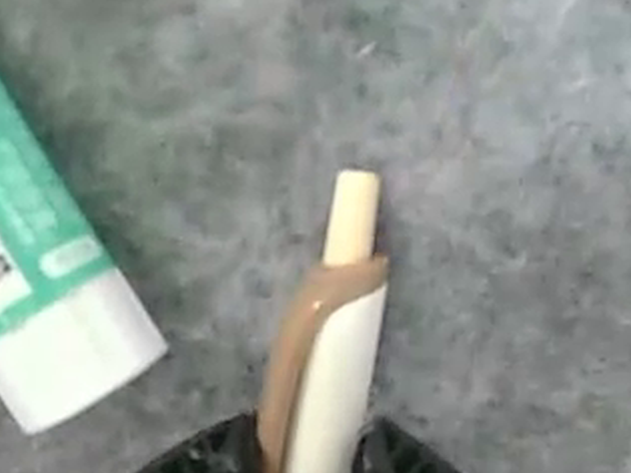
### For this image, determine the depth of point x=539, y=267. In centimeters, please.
11.2 centimeters from the camera.

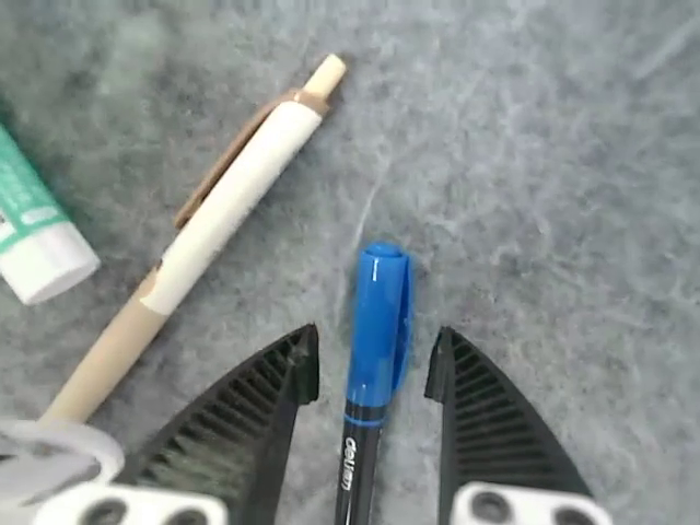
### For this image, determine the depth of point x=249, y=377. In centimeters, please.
11.1 centimeters from the camera.

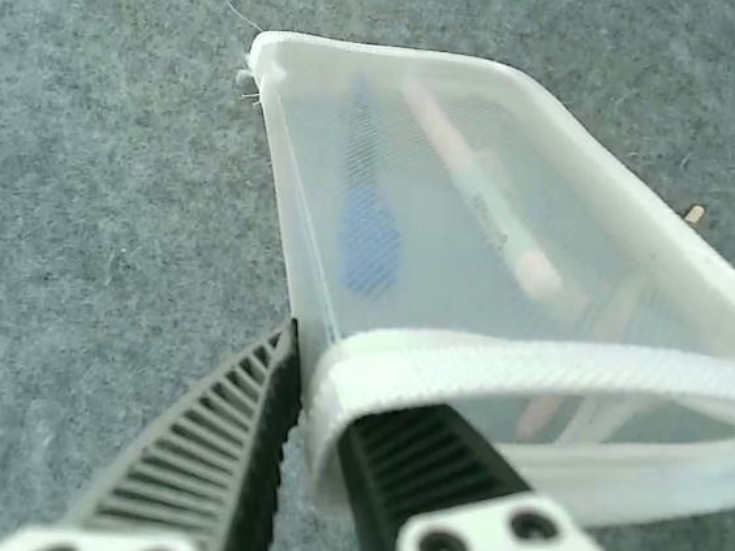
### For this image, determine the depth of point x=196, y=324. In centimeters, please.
24.0 centimeters from the camera.

